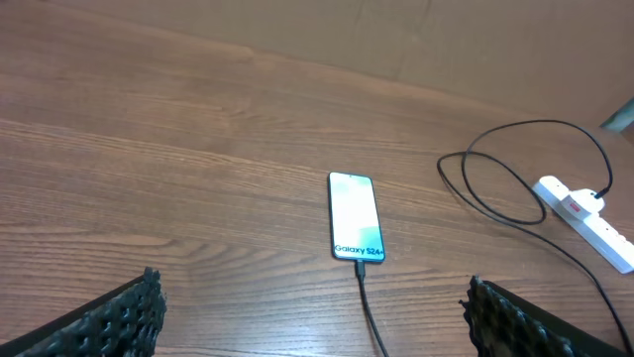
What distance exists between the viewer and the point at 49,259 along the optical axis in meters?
0.346

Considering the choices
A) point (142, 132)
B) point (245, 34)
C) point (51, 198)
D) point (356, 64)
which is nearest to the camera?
point (51, 198)

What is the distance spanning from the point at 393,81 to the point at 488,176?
33.7 centimetres

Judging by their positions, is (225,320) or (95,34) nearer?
(225,320)

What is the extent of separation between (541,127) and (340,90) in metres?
0.578

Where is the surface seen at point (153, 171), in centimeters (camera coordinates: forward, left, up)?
(45.8, 23.6, 1.2)

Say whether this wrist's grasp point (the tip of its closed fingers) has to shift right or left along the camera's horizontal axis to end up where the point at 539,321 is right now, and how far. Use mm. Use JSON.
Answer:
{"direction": "right", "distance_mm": 48}

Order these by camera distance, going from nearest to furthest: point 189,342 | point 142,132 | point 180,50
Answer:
point 189,342 → point 142,132 → point 180,50

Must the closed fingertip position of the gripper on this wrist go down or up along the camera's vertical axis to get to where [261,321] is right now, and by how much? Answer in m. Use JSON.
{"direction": "down", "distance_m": 0.125}

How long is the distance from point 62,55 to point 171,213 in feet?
1.365

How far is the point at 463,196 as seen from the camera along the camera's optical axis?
58.9 cm

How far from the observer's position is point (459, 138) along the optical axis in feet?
2.370

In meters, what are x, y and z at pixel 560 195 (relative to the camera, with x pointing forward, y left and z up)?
(0.621, -0.472, -0.032)

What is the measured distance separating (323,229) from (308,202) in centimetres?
5.0

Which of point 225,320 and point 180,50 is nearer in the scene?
point 225,320

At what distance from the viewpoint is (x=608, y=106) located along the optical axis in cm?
91.5

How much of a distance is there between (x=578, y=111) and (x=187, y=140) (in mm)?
1056

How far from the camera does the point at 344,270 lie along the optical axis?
42.7cm

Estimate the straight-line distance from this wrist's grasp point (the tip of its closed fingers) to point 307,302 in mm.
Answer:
312

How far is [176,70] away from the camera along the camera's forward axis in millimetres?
630

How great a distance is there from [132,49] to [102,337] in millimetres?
724

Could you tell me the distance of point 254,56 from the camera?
2.439ft

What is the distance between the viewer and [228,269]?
1.276 feet

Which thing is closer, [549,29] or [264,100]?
[264,100]

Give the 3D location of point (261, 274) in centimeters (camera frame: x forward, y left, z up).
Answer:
(39.5, 7.0, -11.7)

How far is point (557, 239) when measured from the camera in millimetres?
574

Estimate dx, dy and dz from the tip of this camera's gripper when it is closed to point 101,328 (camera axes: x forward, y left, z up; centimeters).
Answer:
(-2.5, 4.6, 0.1)
